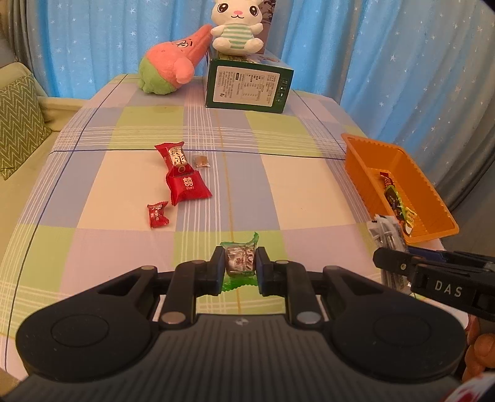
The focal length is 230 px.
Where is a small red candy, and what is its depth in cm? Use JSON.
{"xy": [157, 213], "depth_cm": 28.7}
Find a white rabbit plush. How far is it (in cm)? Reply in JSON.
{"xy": [236, 27], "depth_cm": 43.0}
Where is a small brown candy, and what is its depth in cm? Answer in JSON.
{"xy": [201, 161], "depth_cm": 38.3}
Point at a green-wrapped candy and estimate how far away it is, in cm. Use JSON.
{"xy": [239, 259], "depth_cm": 14.0}
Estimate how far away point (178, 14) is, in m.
0.662
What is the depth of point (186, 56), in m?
0.517
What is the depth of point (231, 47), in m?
0.452
